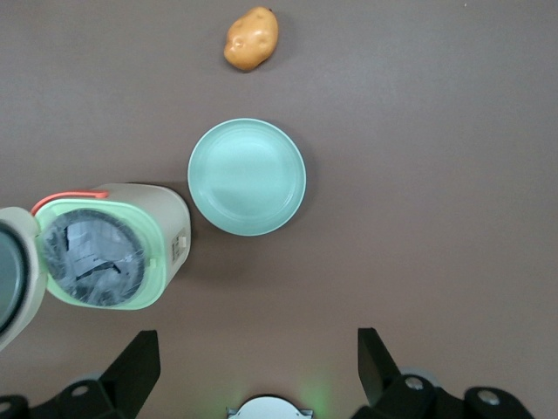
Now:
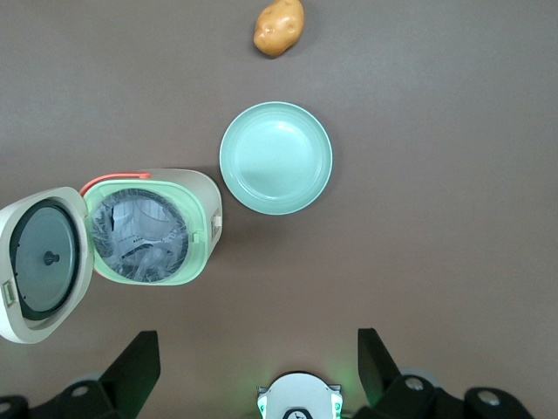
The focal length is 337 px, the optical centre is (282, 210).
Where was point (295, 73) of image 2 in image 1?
[269, 89]
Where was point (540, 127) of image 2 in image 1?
[526, 154]
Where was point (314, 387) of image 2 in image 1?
[285, 411]
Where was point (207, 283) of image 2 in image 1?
[176, 301]
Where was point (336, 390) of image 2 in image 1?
[308, 415]
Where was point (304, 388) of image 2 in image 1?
[275, 412]
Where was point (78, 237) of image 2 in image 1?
[26, 259]
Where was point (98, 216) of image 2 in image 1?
[50, 237]
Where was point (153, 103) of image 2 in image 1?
[122, 115]
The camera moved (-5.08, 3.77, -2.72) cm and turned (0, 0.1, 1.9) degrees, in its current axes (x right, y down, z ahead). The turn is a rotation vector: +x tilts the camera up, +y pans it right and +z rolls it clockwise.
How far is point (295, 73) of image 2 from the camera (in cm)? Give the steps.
Match in image 1: (269, 89)
Lens distortion: small
Corrected for the turn = (269, 89) rotated by (0, -0.1, -1.9) degrees = (264, 89)
Parallax in x = 264 - 295 = -31 px
Pixels from centre = 264 - 282 = -18 px
Depth = (focal length * move right - pixels from centre * move ahead) / parallax = (337 * (-5.08) - (-18) * (-2.72)) / (-31) = (-1711.96 - 48.96) / (-31) = -1760.92 / (-31) = 56.8 cm
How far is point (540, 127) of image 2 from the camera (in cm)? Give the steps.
Match in image 1: (526, 154)
Lens distortion: small
Corrected for the turn = (526, 154) rotated by (0, -0.1, -1.9) degrees = (523, 146)
Parallax in y = 146 - 127 = 19 px
Pixels from centre = 146 - 210 = -64 px
Depth = (focal length * move down - pixels from centre * move ahead) / parallax = (337 * 3.77 - (-64) * (-2.72)) / 19 = (1270.49 - 174.08) / 19 = 1096.41 / 19 = 57.7 cm
